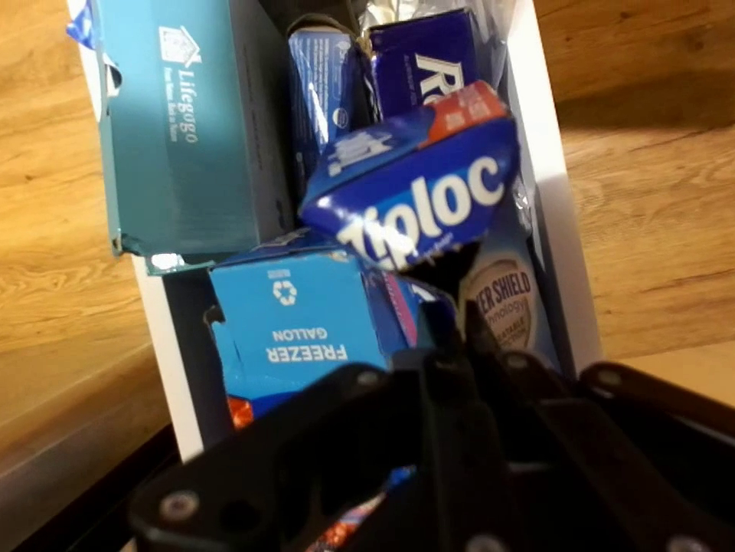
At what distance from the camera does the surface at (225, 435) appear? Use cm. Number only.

36.6

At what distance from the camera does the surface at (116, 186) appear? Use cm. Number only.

28.4

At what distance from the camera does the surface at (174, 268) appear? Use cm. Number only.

32.2

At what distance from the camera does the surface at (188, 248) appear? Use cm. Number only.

29.3

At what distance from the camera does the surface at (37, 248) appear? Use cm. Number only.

101.2

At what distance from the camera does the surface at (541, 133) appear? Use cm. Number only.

30.9

